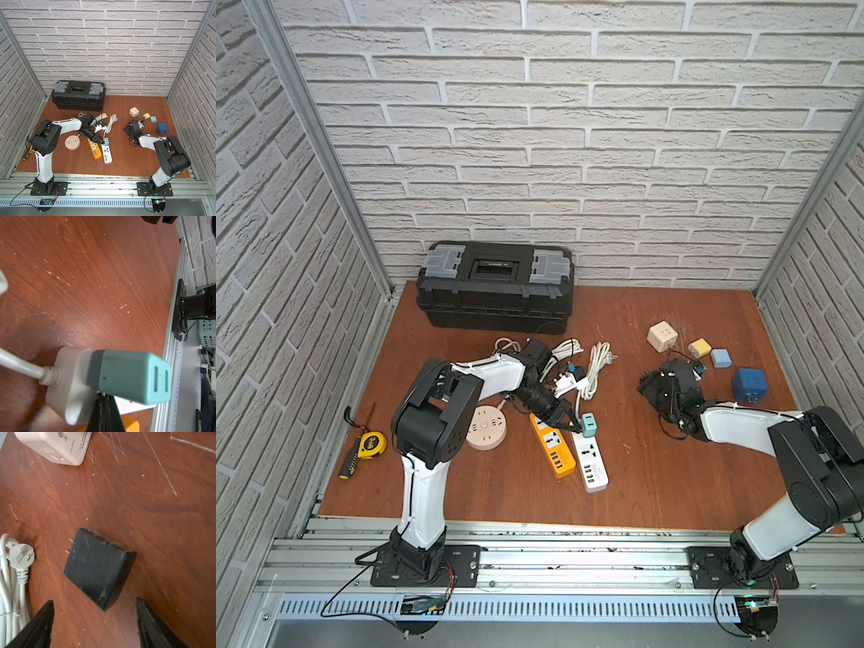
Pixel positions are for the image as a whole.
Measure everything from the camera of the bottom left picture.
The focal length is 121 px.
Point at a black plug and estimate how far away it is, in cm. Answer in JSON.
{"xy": [98, 566], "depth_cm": 9.5}
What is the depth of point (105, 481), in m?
0.125
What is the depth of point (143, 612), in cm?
8.5
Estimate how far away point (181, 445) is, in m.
0.091
